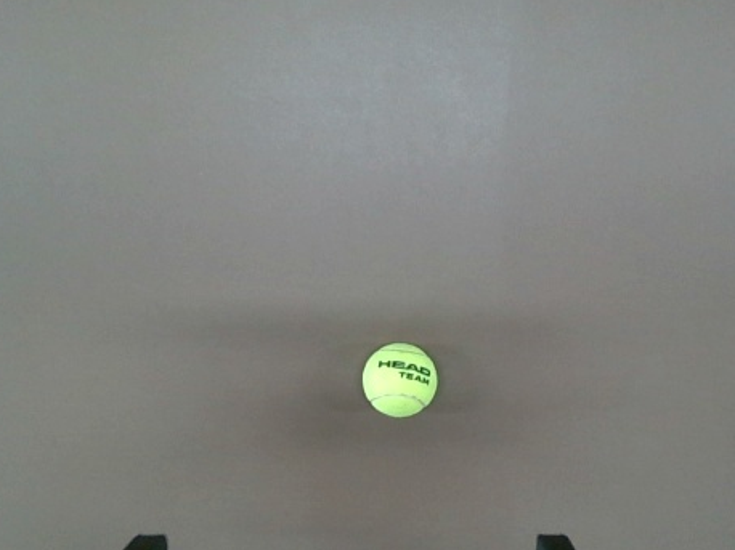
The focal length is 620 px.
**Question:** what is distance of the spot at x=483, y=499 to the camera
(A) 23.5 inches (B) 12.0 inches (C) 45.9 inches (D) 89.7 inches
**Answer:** A

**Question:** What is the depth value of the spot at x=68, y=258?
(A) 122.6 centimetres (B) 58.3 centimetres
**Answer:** B

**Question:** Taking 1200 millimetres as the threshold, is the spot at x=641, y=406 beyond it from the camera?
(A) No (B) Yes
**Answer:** A

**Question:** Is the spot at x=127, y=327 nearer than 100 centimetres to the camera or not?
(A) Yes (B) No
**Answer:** A

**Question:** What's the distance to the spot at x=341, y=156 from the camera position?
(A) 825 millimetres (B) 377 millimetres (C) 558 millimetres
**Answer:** C

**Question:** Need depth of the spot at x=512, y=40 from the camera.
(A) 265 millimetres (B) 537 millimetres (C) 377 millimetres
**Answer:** B

